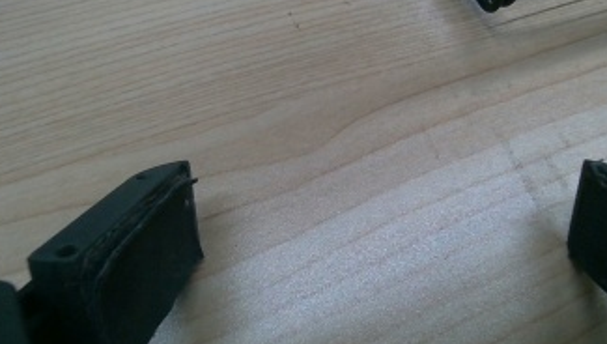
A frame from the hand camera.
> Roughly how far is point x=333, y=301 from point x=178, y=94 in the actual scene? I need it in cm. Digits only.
7.6
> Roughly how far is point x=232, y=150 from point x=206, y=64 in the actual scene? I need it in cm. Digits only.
3.3
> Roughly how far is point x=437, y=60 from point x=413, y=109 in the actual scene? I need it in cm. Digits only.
2.0
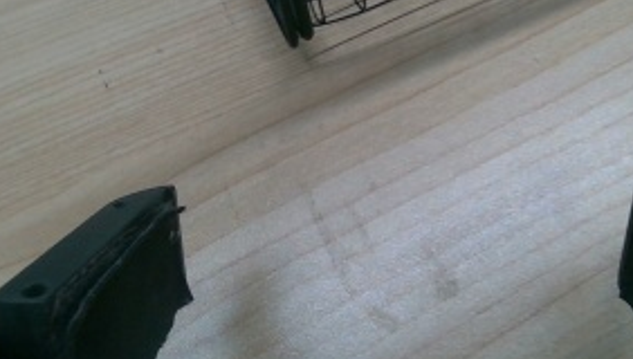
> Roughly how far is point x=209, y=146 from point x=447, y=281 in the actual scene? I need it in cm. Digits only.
7.4
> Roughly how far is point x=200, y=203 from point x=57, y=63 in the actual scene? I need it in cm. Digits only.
7.2
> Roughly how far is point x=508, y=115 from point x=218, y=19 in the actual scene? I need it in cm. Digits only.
9.4
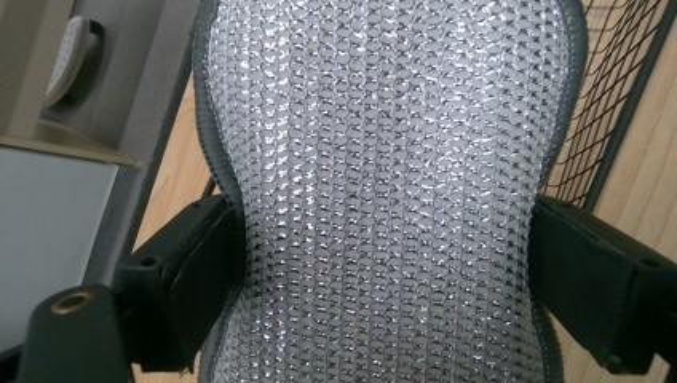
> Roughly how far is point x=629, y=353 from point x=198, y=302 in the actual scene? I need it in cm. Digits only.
8.1
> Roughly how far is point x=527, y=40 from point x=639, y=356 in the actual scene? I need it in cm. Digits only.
6.5
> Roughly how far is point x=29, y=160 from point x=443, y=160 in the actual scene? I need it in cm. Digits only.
131.0
